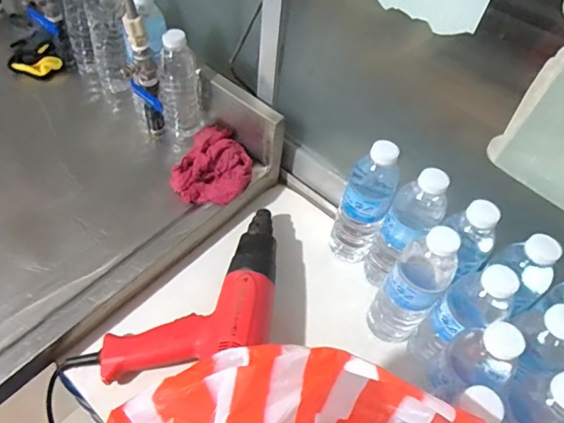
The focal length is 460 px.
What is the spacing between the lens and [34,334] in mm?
526

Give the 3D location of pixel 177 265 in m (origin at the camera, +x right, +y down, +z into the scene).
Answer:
(-0.147, 0.075, 0.639)

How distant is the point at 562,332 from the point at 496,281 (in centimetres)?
6.7

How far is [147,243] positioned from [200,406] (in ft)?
1.105

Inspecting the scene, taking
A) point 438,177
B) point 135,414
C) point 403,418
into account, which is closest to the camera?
point 135,414

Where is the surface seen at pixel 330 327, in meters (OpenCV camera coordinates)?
(0.066, 0.158, 0.632)

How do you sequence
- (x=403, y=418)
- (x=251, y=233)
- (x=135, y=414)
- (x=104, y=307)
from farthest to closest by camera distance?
(x=251, y=233), (x=104, y=307), (x=403, y=418), (x=135, y=414)

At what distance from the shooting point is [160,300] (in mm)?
630

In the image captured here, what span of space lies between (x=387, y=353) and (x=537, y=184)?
0.906 feet

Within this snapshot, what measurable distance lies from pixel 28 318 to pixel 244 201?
0.327 m

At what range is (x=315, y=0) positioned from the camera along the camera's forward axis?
1.948 ft

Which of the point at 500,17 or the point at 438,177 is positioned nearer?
the point at 438,177

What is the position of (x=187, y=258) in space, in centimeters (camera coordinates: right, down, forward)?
(-13.3, 6.6, 64.7)

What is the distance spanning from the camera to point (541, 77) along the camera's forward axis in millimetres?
426

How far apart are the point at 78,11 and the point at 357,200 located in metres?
0.529

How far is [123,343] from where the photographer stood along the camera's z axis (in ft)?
1.792

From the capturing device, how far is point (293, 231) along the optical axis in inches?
27.60

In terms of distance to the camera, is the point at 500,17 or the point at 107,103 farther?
the point at 107,103

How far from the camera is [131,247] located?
0.615 m

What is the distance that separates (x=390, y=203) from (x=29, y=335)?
45.6 cm

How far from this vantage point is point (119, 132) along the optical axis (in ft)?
2.712

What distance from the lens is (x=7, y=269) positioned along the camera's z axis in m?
0.576

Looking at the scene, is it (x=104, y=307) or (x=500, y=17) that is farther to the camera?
(x=500, y=17)
